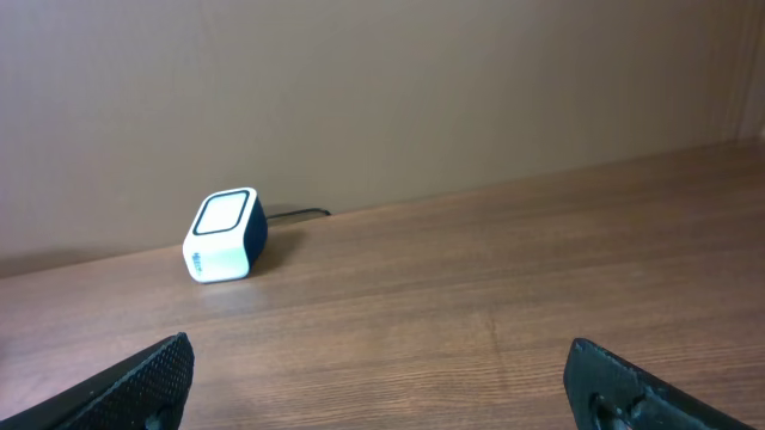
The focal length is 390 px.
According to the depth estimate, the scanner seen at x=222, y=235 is 51 centimetres from the camera.
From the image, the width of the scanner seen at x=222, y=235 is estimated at 11 centimetres.
